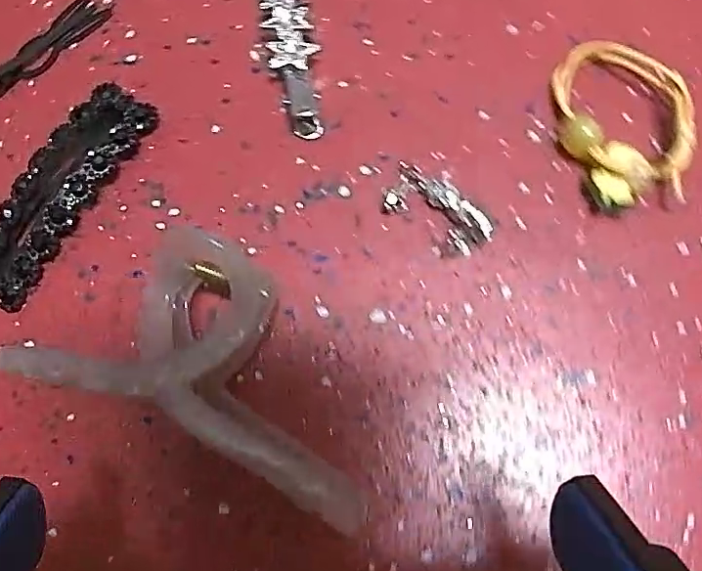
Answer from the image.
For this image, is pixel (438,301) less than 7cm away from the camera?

no

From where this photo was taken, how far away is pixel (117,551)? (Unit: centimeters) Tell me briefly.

The depth of pixel (117,551) is 15.2cm.

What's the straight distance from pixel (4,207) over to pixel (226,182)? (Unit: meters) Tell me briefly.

From pixel (4,207) to pixel (226,182) it is 0.075m.

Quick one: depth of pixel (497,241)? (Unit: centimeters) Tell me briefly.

The distance from the camera to pixel (497,241) is 17.2cm.

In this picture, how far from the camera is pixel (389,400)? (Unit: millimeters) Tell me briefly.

Measured from the camera, pixel (389,400) is 162mm away.

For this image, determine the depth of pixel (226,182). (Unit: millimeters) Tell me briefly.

The z-distance from the camera to pixel (226,182) is 180mm.

